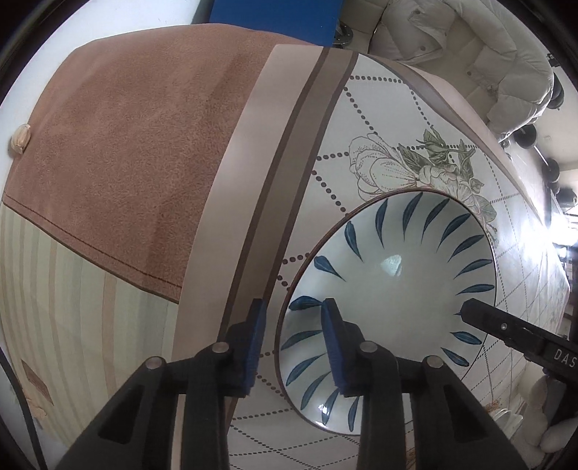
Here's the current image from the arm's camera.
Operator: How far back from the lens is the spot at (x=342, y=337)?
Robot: Its depth is about 8.3 cm.
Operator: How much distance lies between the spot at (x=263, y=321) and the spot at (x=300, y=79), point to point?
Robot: Approximately 14.6 cm.
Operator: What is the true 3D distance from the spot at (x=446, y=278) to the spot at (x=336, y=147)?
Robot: It's about 12.8 cm.
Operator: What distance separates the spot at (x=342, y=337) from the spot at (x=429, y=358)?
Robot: The distance is about 3.8 cm.
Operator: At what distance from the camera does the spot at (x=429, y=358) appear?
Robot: It's roughly 6.2 cm from the lens.
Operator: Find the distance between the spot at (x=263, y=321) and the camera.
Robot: 10.2 cm or so.
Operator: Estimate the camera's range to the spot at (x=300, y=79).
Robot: 12.0 cm or so.
